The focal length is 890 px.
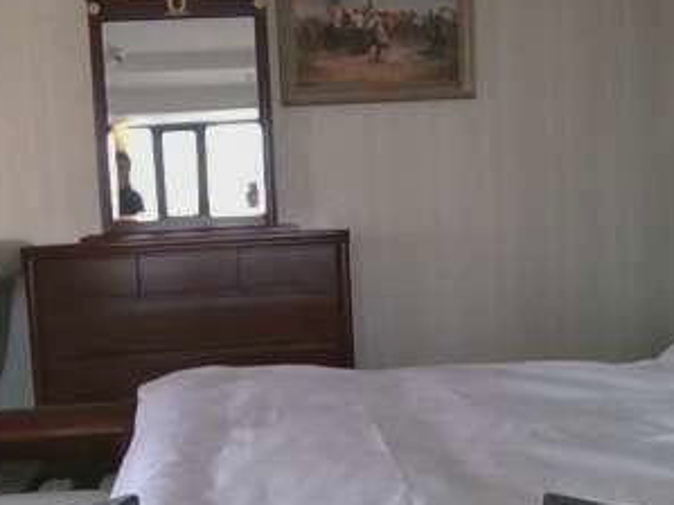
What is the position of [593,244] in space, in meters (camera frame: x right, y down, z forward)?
(1.088, -0.029, 3.841)

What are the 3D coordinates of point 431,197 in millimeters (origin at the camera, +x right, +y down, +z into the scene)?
(391, -225, 3751)

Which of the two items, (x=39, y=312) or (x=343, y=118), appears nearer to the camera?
(x=39, y=312)

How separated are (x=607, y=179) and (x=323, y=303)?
4.685 ft

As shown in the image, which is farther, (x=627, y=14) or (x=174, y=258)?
(x=627, y=14)

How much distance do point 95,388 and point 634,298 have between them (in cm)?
228.0

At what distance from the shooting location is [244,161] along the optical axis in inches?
141.82

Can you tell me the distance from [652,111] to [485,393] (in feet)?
9.107

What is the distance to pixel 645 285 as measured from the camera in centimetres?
387.2

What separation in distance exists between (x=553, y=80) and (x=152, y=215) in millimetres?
1752

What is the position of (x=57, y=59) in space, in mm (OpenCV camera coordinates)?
(-1109, -762, 3528)

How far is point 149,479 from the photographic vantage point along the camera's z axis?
42.88 inches

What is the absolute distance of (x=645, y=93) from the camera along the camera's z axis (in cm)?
385.0

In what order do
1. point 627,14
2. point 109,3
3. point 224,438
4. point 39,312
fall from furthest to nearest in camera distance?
point 627,14 → point 109,3 → point 39,312 → point 224,438

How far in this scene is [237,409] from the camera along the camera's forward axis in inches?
55.03

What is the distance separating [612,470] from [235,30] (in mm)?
2892

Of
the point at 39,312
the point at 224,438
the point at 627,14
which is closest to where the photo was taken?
the point at 224,438

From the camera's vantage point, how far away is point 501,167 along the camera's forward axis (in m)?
3.784

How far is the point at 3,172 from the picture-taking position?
3.511 metres

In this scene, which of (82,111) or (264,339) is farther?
(82,111)

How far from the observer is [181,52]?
3549 mm

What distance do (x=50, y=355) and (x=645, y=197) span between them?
2.519 metres

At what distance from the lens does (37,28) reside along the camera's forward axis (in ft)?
11.532
